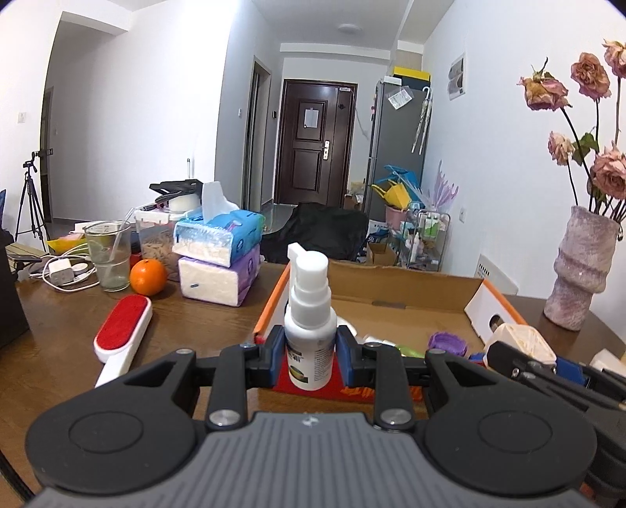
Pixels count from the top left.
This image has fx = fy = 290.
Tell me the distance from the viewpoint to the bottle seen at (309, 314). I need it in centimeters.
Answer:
Approx. 13.1 centimeters
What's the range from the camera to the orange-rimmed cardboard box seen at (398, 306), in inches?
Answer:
Approx. 18.7 inches
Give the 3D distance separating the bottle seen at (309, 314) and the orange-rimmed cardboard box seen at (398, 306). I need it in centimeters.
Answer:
Approx. 37.8 centimeters
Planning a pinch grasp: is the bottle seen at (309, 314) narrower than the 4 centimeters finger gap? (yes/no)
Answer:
Yes
